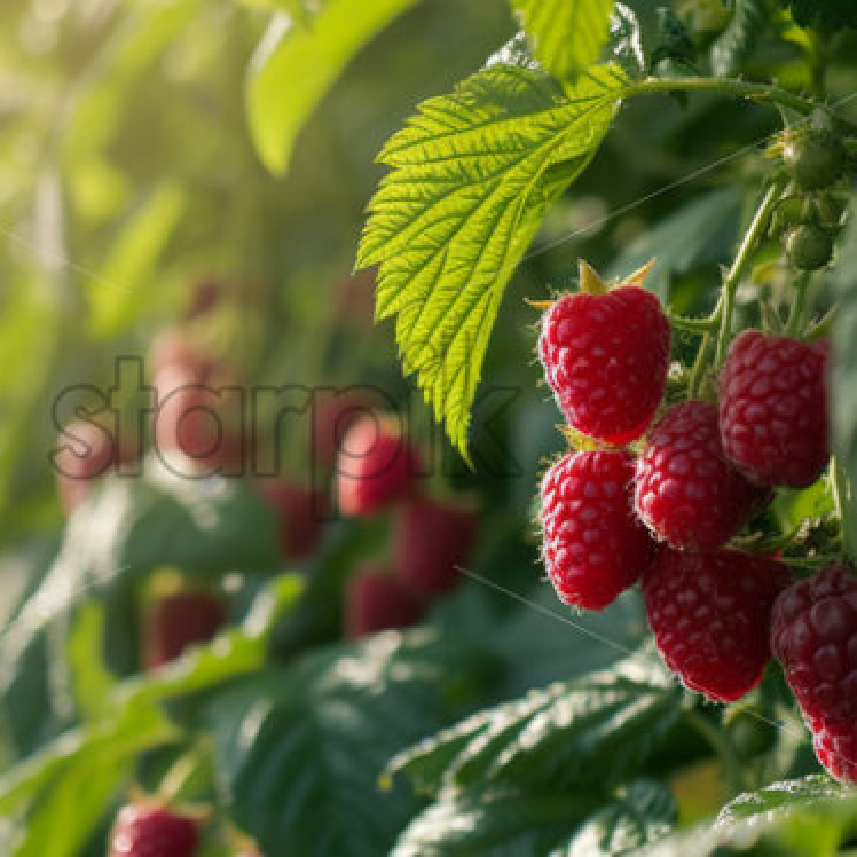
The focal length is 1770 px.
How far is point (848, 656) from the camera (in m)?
0.212
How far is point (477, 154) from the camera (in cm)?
23.5
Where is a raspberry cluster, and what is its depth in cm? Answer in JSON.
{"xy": [702, 502], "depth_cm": 21.8}
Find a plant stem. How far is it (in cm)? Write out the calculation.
Position in the image: (732, 292)
Edges: (690, 397), (773, 184)
Span in pixels = √((773 - 690)² + (397 - 184)²) = 229 px
Actual span ≈ 2.9 cm
Depth = focal length · actual span / span in pixels = 1770 · 2.9 / 229 = 22.4 cm
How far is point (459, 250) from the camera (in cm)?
23.7
